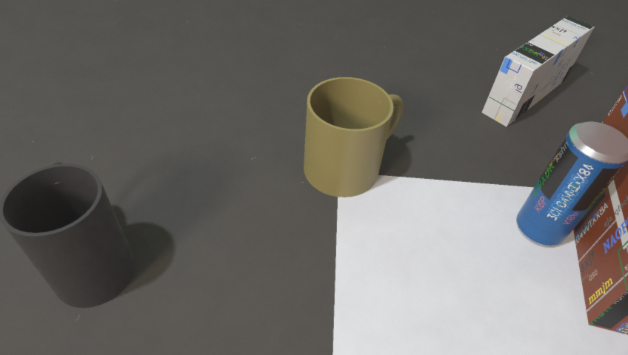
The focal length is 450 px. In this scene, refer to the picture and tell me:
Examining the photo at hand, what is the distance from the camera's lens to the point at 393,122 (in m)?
0.538

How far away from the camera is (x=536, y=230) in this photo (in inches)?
18.44

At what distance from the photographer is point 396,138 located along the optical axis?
0.586 meters

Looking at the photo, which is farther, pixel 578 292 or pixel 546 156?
pixel 546 156

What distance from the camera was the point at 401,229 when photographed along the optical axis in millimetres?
486

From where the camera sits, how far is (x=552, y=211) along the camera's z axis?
443 millimetres

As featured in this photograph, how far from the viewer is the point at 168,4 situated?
793mm

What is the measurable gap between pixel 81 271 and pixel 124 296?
0.060 metres

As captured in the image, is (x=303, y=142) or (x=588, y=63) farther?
(x=588, y=63)

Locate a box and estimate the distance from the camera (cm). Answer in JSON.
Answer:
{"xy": [535, 69], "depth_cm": 55.1}

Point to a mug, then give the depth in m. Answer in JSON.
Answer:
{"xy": [343, 149], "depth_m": 0.458}

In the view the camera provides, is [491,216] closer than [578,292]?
No

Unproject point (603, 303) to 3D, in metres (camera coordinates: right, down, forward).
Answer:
(0.260, 0.113, 0.405)

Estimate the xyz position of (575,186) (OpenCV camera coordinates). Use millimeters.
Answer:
(239, 8, 412)

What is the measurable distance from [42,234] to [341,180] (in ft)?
0.929

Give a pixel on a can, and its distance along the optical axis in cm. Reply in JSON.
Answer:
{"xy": [572, 182], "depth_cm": 41.2}

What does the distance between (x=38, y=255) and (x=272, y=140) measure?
29.5 cm

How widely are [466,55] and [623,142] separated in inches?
14.73

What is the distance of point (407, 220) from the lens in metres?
0.495

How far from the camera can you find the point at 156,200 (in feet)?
1.628
